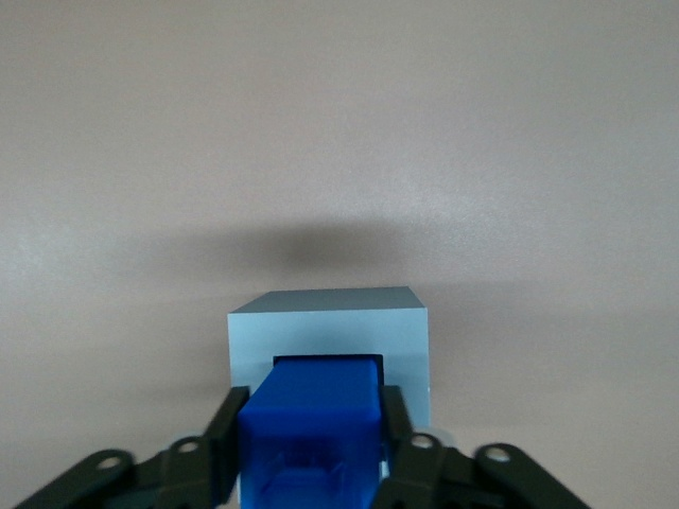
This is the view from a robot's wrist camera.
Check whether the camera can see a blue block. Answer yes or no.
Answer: yes
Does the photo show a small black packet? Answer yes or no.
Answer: no
